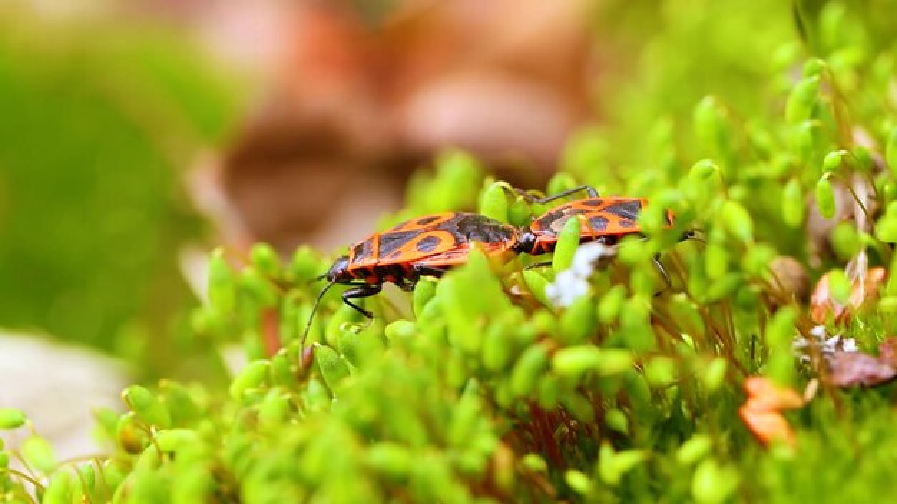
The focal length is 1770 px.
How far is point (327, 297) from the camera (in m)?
0.103
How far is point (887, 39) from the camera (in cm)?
12.8
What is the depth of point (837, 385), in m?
0.084
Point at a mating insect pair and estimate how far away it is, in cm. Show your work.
Position in the image: (463, 232)
Endpoints: (323, 275), (669, 212)
Span in pixels = sqrt((669 - 323)^2 + (275 - 212)^2) = 352 px
Physical span ≈ 1.9 cm
Depth = focal length * physical span / span in pixels = 1770 * 1.9 / 352 = 9.6 cm
